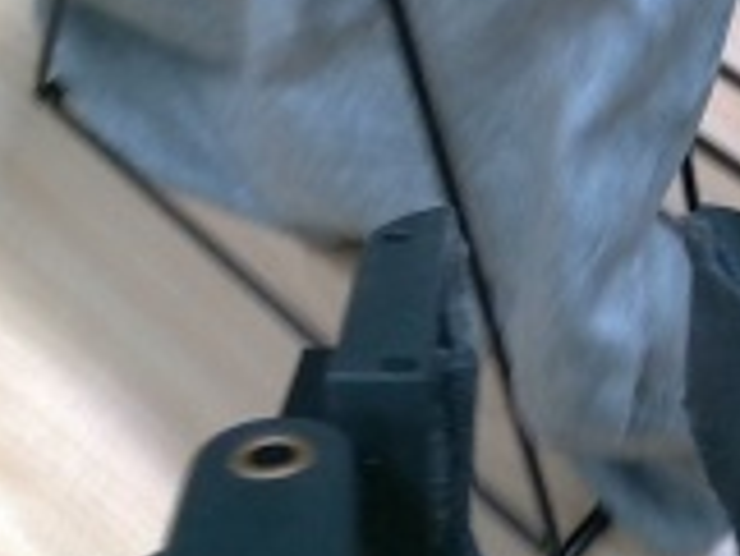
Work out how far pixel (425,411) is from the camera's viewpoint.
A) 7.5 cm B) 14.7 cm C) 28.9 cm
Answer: A
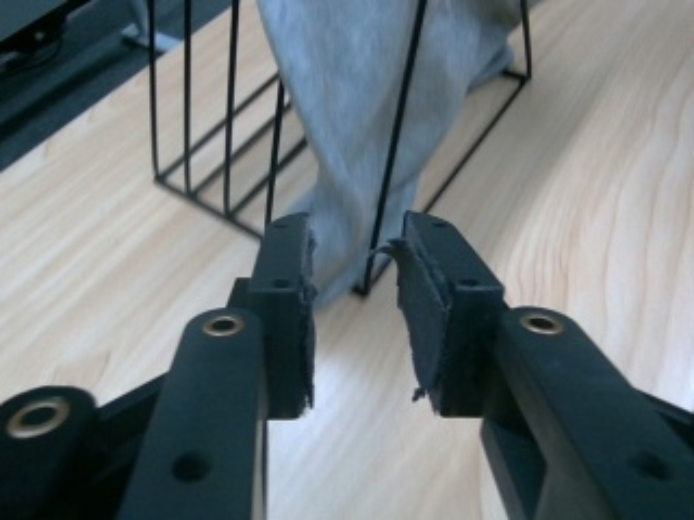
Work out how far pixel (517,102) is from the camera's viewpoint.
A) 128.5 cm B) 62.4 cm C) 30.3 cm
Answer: C
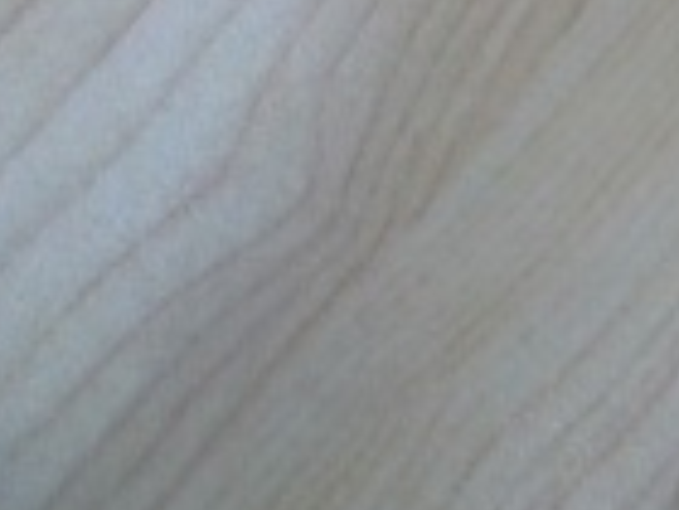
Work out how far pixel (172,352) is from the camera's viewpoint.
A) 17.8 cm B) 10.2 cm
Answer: B
